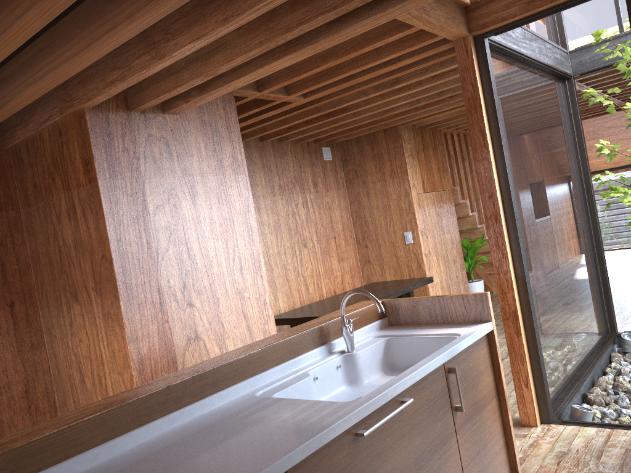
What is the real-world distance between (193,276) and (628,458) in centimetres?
234

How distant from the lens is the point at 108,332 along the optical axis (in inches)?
105

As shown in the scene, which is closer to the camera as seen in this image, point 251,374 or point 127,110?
point 251,374

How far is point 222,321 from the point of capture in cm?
303

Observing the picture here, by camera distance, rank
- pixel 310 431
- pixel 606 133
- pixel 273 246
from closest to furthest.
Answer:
pixel 310 431, pixel 273 246, pixel 606 133

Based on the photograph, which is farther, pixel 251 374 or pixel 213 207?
pixel 213 207

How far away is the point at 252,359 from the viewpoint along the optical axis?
2.05m

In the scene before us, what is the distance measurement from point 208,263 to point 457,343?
1465 millimetres

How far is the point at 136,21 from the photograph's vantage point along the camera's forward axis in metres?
1.75

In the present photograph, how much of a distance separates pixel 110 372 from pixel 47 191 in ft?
3.29

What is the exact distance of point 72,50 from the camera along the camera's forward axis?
199cm

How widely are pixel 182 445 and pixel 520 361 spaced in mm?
2240

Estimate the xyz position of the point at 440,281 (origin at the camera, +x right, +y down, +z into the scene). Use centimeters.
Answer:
(129, 47, 604)

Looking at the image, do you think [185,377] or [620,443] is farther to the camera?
[620,443]

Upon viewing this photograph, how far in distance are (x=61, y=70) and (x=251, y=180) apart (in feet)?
10.1

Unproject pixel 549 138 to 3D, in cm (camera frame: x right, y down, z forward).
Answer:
(173, -77, 418)

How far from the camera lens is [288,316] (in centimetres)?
435

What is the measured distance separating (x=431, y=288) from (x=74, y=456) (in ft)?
15.5

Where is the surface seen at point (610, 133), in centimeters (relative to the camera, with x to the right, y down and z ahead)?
(492, -182, 941)

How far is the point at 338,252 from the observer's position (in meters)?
6.04

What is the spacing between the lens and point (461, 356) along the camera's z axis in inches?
87.5

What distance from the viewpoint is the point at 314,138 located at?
18.5ft

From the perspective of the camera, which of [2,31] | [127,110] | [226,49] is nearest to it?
[2,31]
